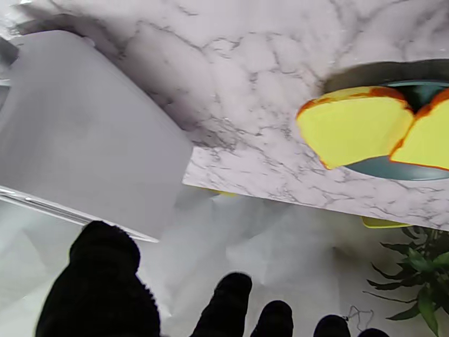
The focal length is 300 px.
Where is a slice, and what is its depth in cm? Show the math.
Location: (354, 122)
Endpoints: (303, 137), (411, 110)
Span in the image = √((411 − 303)² + (137 − 110)²) = 111 px
Actual span ≈ 10.0 cm
Distance from the camera = focal length × actual span ÷ span in the image = 300 × 10.0 ÷ 111 = 27.0 cm
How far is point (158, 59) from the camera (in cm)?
29.9
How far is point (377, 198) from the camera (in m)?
0.517
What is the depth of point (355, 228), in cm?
91.9
